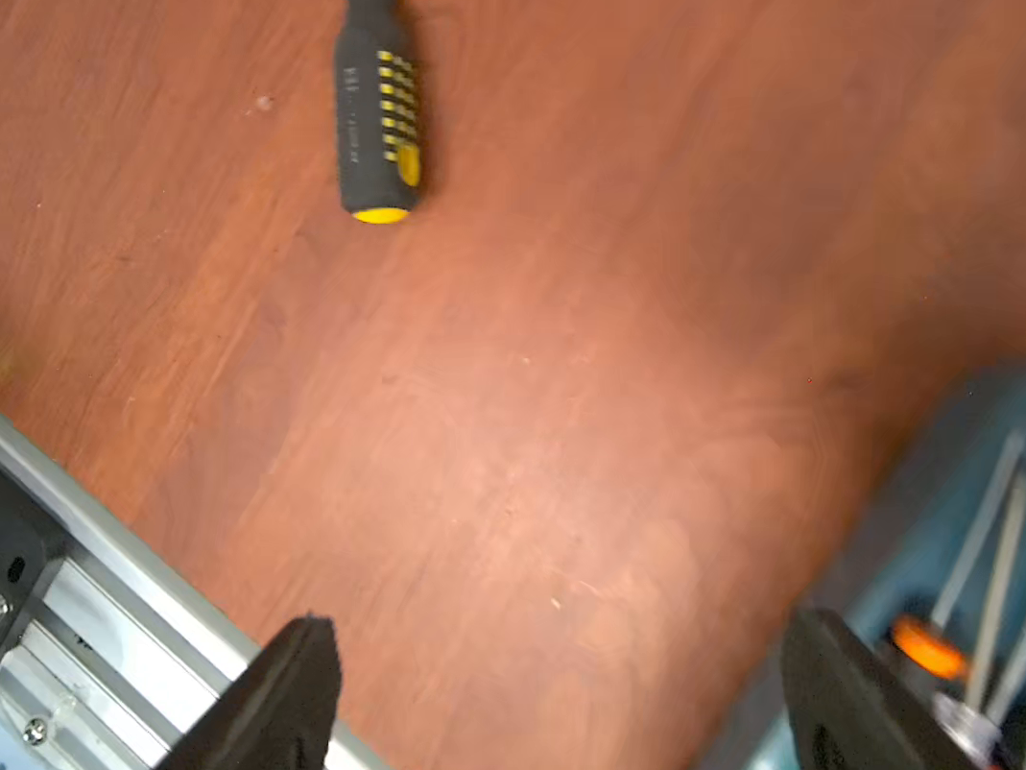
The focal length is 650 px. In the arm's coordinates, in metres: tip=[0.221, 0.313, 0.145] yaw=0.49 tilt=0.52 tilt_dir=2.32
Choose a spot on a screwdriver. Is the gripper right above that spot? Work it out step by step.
Screwdriver: at (376, 70)
Where the gripper would land: (634, 461)
Offset right in the picture: about -0.089 m
Offset up in the picture: about 0.127 m
Picture right, in the arm's axes = (cos(yaw), sin(yaw)) = (cos(0.49), sin(0.49)) = (0.882, 0.471)
Picture up, in the arm's axes = (-sin(yaw), cos(yaw)) = (-0.471, 0.882)
Move = offset right * picture right + offset up * picture up = -0.089 * (0.882, 0.471) + 0.127 * (-0.471, 0.882) = (-0.138, 0.070) m
New position = tip + move = (0.221, 0.313) + (-0.138, 0.070) = (0.083, 0.383) m
Length of the move = sqrt((-0.138)^2 + 0.070^2) = 0.155 m
Lined up (within 0.02 m)? 0.155 >= 0.02, so no
